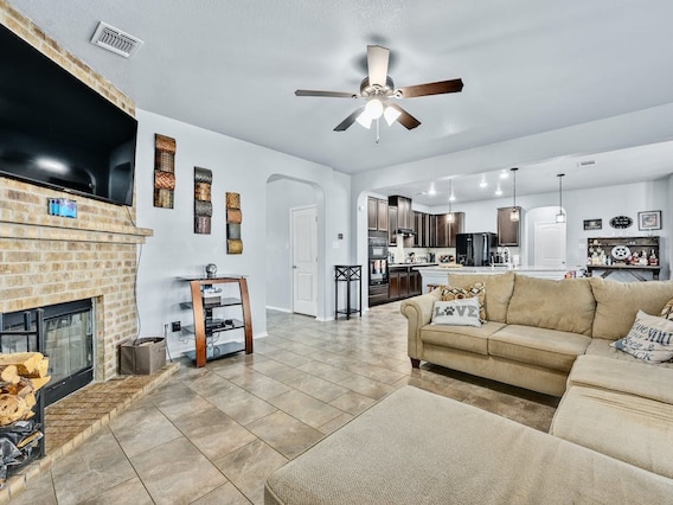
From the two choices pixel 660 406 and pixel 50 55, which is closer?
pixel 660 406

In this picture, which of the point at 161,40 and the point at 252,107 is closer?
the point at 161,40

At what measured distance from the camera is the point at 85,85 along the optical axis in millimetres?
2368

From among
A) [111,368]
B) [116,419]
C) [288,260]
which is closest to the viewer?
[116,419]

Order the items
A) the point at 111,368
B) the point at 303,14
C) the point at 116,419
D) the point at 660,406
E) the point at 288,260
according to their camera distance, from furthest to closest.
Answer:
the point at 288,260 → the point at 111,368 → the point at 116,419 → the point at 303,14 → the point at 660,406

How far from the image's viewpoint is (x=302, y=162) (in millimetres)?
5013

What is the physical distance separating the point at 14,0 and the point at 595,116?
4772mm

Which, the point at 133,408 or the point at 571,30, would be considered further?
the point at 133,408

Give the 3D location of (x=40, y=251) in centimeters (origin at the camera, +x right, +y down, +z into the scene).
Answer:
(-198, 0, 228)

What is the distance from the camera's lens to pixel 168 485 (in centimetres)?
169

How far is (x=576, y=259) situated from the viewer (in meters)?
7.19

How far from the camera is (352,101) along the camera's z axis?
10.0ft

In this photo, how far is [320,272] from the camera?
18.0 ft

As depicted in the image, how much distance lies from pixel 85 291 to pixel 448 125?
3762mm

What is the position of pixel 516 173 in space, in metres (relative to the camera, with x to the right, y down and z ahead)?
(3.29, -1.44, 5.77)

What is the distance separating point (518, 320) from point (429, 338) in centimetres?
88

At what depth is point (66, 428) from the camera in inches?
82.8

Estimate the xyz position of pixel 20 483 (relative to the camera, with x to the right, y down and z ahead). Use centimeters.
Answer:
(-155, 113, 167)

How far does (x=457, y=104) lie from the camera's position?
3075 millimetres

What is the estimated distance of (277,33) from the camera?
214 cm

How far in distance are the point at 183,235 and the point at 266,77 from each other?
1970mm

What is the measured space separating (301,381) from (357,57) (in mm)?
2706

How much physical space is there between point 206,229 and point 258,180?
1010 mm
